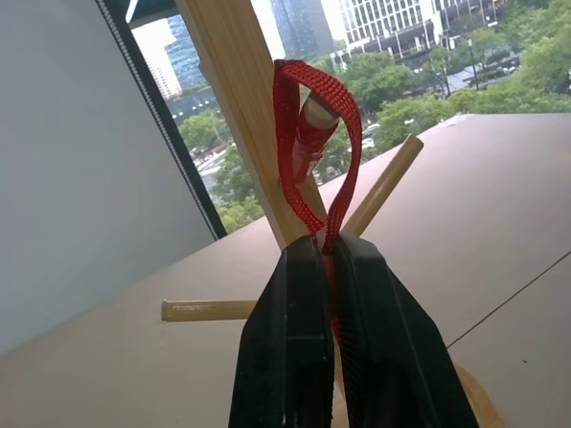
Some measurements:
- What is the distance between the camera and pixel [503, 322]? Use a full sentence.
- The distance between the lens and pixel [503, 322] is 259 millimeters.
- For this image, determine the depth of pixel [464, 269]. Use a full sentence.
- The depth of pixel [464, 269] is 324 millimeters.
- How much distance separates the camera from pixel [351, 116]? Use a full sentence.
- Along the camera's viewing axis, pixel [351, 116] is 84 millimeters out.
